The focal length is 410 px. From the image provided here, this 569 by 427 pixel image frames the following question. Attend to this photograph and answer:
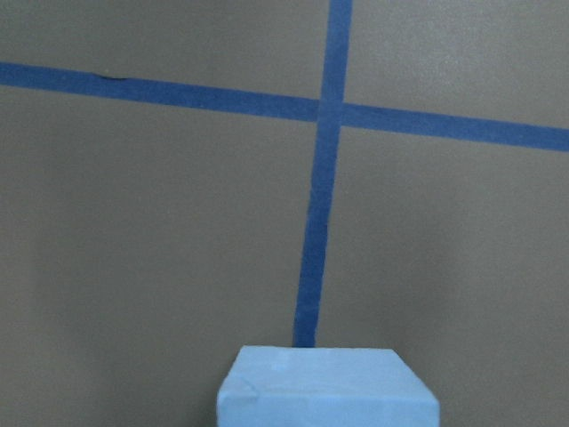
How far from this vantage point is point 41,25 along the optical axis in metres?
0.179

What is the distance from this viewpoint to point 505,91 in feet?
0.579

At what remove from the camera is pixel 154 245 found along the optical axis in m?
0.173

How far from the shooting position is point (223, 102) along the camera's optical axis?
17.7 centimetres

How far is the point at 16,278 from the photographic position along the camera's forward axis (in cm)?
17.3

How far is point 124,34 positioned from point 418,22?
128 mm

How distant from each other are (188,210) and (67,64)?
8.3 centimetres

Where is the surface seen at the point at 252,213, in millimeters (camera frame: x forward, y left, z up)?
(174, 13, -1)

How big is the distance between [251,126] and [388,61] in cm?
6.5

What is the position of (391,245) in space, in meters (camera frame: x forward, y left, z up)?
(0.173, -0.045, -0.014)

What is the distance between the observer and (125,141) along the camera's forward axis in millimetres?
176

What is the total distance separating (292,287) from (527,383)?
106 mm

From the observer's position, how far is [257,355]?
154 mm

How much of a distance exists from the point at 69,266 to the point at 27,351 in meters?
0.040

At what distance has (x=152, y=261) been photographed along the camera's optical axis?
0.173m

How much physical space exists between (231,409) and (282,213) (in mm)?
82

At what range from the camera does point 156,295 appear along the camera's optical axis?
6.78 inches

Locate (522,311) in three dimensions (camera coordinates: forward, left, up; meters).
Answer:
(0.171, -0.099, -0.042)
